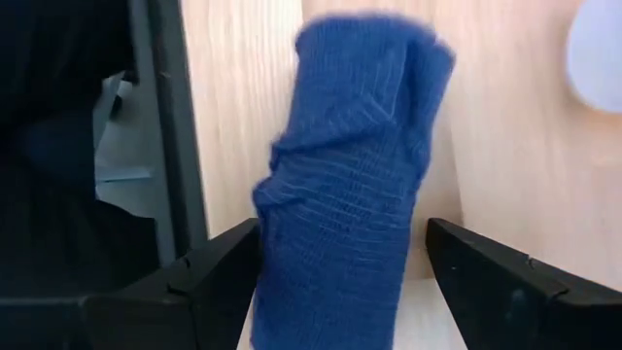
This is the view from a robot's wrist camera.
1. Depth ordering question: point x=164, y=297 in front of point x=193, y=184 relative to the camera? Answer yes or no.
Yes.
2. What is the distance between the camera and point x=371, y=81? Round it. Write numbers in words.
Three inches.
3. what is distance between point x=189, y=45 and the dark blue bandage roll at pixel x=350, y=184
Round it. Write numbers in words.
Three inches.
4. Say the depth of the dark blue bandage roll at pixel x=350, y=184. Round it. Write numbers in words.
Three inches.
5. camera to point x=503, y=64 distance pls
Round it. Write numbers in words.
Four inches.
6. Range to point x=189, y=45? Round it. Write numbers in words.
Four inches.
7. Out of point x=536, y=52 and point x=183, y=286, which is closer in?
Point x=183, y=286.
